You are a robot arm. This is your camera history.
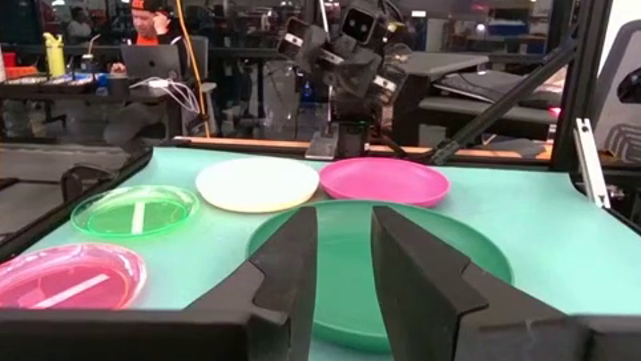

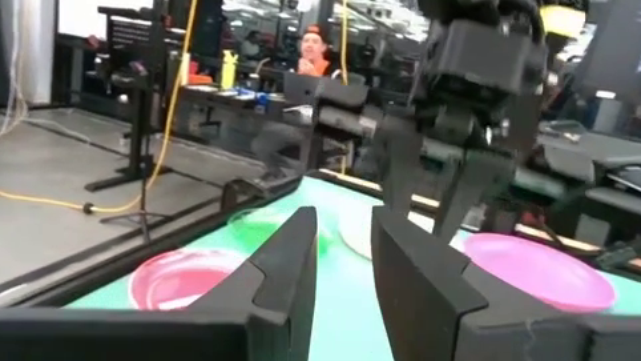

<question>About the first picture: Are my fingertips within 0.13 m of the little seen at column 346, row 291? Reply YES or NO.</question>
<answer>NO</answer>
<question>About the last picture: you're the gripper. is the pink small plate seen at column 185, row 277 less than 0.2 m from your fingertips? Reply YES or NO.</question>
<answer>NO</answer>
